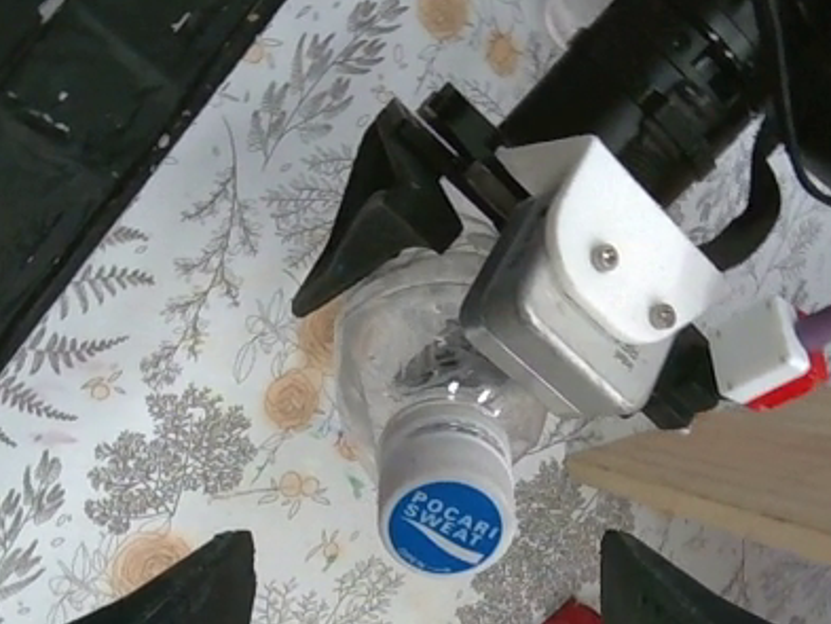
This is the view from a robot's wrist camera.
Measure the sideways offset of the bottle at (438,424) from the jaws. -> right by 0.4 centimeters
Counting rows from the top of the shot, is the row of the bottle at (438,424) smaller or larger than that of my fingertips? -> smaller
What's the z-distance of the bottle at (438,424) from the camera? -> 18.7 centimeters
